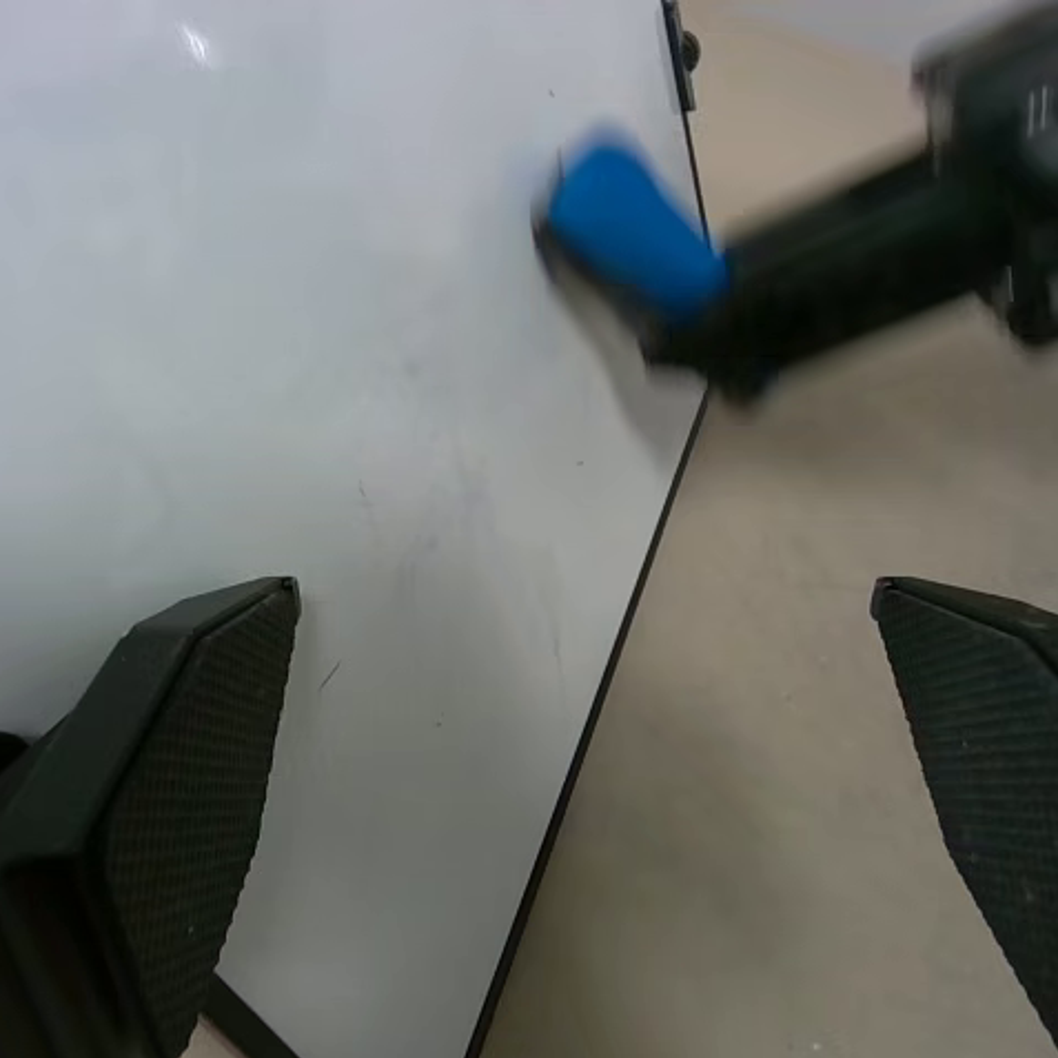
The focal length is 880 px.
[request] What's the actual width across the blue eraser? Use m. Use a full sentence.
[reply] The true width of the blue eraser is 0.020 m.
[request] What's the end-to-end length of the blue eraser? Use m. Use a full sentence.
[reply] The true length of the blue eraser, not its pixel size, is 0.039 m.
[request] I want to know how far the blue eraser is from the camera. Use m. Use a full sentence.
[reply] The camera depth at the blue eraser is 0.166 m.
